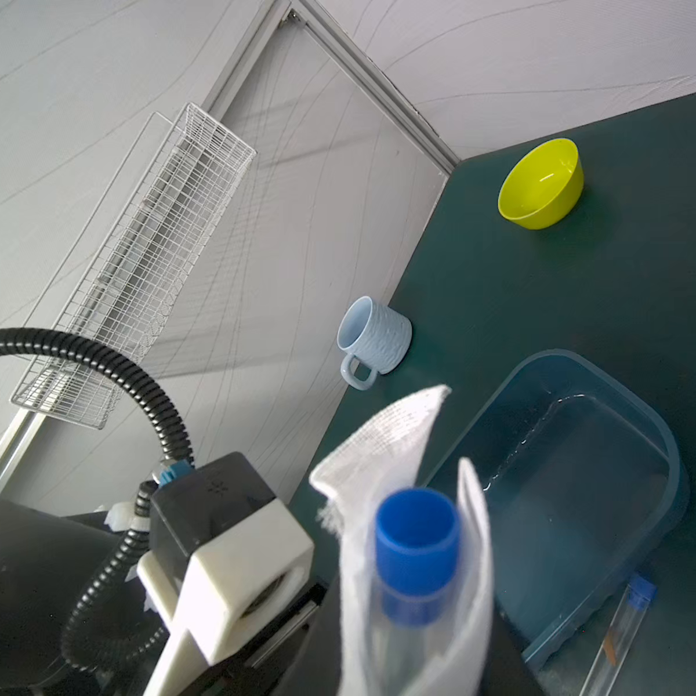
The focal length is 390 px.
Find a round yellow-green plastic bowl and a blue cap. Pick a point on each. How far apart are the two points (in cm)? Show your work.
Round yellow-green plastic bowl: at (543, 187), depth ≈ 54.8 cm
Blue cap: at (415, 518), depth ≈ 7.4 cm
Gap in the image plane ≈ 30.4 cm
Depth gap = 54.8 - 7.4 = 47.4 cm
Total distance = √(gap in the image plane² + depth gap²) = √(30.4² + 47.4²) = 56.3 cm
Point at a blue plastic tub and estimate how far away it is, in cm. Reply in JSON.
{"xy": [570, 448], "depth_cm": 36.7}
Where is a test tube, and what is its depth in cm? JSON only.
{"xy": [640, 593], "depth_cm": 28.4}
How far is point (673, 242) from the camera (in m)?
0.385
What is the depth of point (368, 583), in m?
0.078
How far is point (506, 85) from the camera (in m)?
0.580
